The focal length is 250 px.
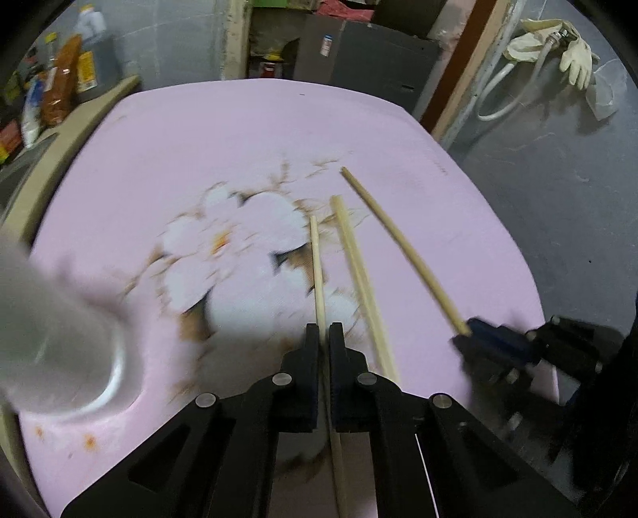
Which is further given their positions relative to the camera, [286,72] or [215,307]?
[286,72]

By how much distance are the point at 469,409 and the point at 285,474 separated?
119 mm

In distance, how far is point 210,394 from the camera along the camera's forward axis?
0.222 ft

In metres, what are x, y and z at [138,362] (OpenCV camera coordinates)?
(-0.095, 0.049, 0.096)

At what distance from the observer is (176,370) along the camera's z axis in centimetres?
10.1

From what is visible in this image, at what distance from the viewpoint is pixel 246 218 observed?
0.499ft

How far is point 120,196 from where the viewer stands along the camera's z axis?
0.466ft

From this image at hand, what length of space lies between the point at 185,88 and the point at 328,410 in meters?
0.398

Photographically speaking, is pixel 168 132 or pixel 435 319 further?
pixel 168 132

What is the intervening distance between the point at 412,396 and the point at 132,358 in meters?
0.128

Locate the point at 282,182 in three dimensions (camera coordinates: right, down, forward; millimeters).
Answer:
(-29, -65, 174)

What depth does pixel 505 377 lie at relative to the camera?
10.0 centimetres

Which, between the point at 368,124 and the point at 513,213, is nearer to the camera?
the point at 368,124

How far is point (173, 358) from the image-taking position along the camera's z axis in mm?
104

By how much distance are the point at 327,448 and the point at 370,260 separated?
0.116 meters

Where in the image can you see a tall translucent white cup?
[60, 338]

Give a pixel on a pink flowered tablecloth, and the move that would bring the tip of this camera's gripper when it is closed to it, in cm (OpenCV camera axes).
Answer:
(191, 131), offset (-12.6, -17.0, 5.8)

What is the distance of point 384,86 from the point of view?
82.5 cm

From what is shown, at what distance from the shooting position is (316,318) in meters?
0.131
